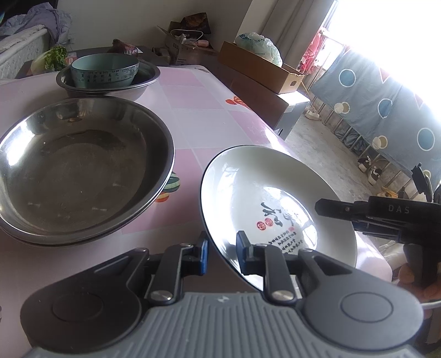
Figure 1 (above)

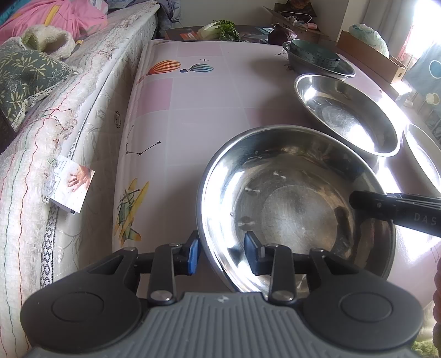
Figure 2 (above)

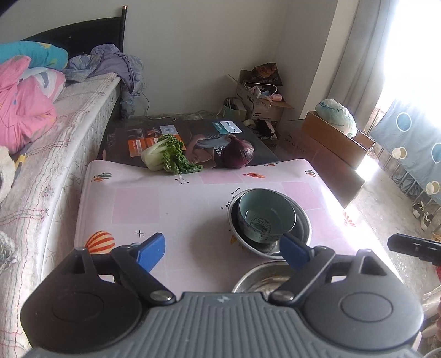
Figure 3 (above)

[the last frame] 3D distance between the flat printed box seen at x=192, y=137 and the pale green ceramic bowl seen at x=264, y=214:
429 mm
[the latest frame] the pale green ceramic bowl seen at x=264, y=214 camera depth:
423 mm
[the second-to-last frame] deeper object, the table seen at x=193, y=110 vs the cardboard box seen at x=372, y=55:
The cardboard box
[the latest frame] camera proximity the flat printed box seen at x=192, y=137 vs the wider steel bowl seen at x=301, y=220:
The wider steel bowl
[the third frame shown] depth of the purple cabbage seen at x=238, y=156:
586 mm
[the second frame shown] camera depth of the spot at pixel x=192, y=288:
149 mm
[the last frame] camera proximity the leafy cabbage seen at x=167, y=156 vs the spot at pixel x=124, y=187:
The spot at pixel x=124, y=187
